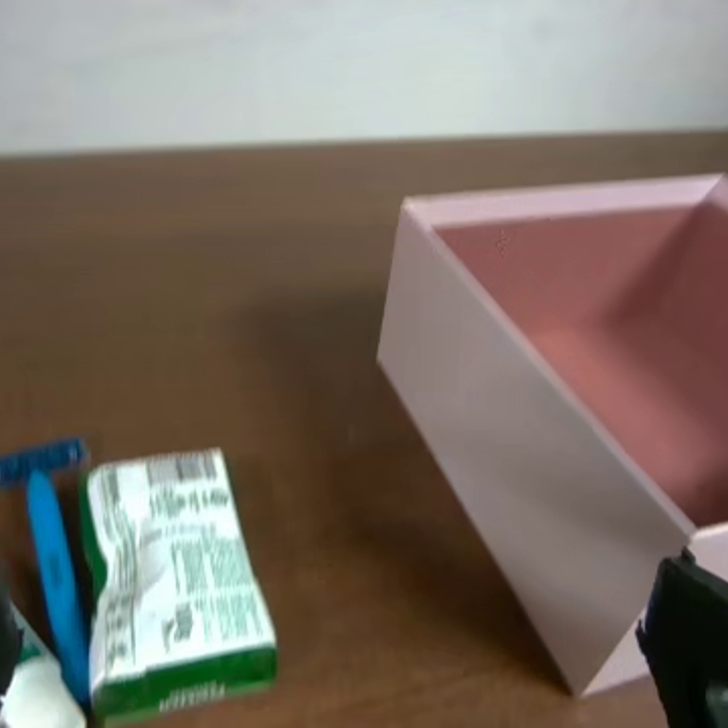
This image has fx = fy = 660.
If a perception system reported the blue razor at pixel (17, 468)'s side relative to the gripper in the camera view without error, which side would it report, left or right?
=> Left.
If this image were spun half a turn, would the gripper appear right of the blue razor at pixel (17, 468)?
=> No.
